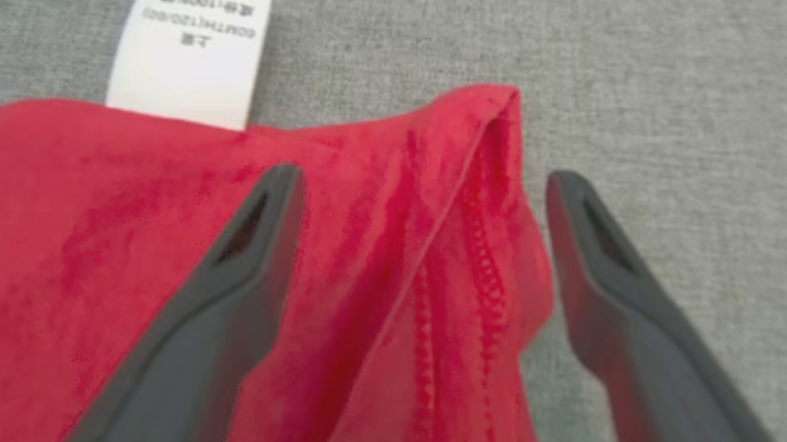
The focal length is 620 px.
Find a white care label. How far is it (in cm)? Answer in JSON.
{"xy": [195, 27], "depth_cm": 12.4}
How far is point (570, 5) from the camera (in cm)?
14.8
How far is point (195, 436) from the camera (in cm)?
6.5
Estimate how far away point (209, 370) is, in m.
0.070
